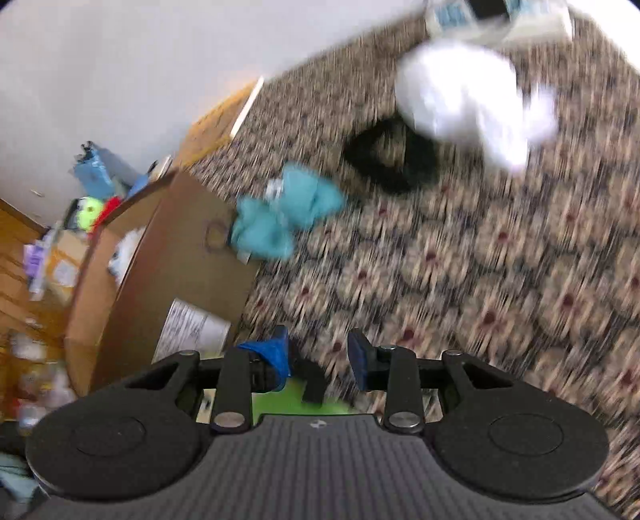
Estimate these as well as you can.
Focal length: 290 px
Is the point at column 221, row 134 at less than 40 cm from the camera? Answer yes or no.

No

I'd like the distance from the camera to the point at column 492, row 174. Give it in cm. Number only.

16.9

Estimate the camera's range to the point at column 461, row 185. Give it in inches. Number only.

7.1

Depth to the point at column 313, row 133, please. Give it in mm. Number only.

319

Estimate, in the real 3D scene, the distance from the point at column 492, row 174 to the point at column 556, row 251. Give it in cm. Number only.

7.0

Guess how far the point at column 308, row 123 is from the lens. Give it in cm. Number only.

33.7

